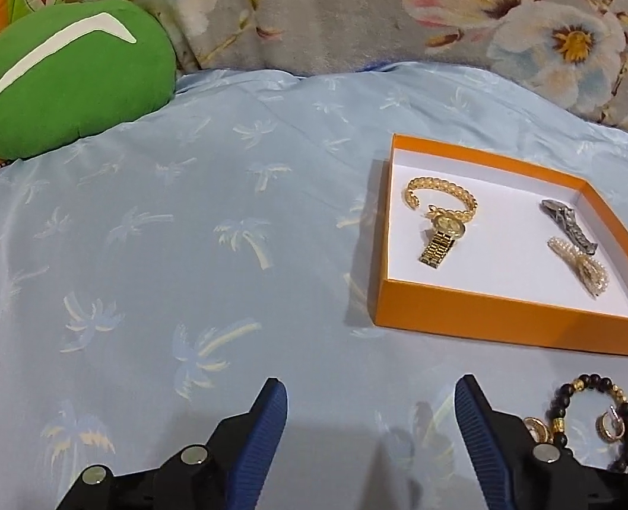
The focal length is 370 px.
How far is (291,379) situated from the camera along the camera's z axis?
15.4cm

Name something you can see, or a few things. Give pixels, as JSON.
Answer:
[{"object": "gold bracelet", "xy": [443, 196]}]

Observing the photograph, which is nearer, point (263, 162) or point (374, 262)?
point (374, 262)

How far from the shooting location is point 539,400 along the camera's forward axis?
0.14 metres

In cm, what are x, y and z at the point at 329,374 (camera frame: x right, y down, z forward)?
(0.6, 5.3, 15.7)

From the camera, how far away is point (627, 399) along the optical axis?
134 millimetres

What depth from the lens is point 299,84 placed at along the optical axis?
473 millimetres

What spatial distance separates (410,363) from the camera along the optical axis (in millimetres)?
162

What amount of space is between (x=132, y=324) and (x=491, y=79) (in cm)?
53.1

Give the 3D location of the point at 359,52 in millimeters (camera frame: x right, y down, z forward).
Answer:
(58, -308, 489)

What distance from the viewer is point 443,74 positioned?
0.46 metres

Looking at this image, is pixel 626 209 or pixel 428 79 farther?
pixel 428 79

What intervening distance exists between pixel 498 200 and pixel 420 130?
5.89 inches

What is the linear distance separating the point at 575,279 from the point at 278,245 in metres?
0.21

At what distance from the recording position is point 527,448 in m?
0.07

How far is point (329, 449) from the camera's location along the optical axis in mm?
128

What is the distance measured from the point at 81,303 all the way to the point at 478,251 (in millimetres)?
259

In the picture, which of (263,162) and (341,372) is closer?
(341,372)
